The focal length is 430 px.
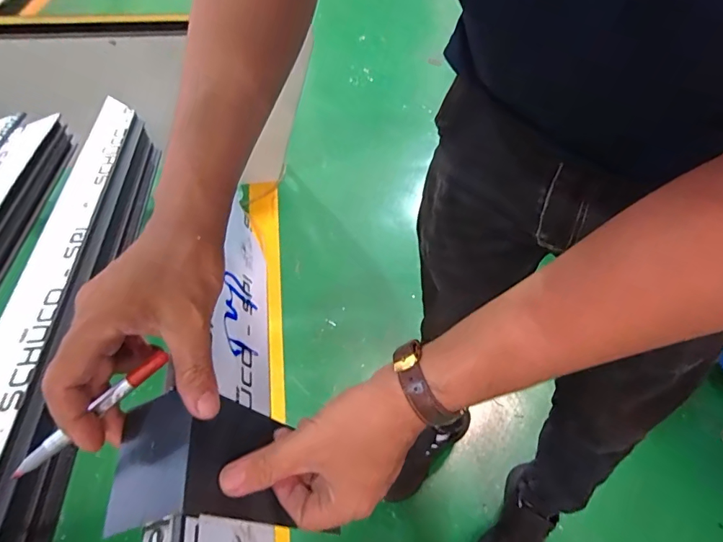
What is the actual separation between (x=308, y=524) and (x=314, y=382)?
916 mm

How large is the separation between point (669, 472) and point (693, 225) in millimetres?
1178

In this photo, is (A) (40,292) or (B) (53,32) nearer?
(A) (40,292)

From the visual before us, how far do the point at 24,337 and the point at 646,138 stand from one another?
503mm

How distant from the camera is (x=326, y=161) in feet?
8.079

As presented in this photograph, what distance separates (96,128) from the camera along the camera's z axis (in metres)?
0.546

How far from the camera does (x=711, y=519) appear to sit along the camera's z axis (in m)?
0.999

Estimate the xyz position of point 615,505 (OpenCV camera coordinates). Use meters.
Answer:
(0.606, 0.559, 1.013)

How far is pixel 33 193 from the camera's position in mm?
515

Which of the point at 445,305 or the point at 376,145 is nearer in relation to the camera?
the point at 445,305

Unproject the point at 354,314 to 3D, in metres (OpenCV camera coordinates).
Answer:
(-0.021, 0.135, 1.328)

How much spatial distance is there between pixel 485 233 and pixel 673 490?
3.249 ft

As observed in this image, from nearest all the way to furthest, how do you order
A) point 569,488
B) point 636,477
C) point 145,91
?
point 569,488
point 636,477
point 145,91

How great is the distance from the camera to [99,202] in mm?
464

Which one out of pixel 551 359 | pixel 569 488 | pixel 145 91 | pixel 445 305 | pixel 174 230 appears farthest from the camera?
pixel 145 91

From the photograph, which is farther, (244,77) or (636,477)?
(636,477)

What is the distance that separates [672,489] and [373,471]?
115.6cm

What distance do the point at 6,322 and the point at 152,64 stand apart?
1582 mm

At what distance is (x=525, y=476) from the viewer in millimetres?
880

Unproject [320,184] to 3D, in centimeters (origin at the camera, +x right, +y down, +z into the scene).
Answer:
(-23.1, -49.3, 245.2)

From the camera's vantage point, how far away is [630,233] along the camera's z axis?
0.783ft

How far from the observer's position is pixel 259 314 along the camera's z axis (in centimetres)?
41.4

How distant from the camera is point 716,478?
106.5 cm
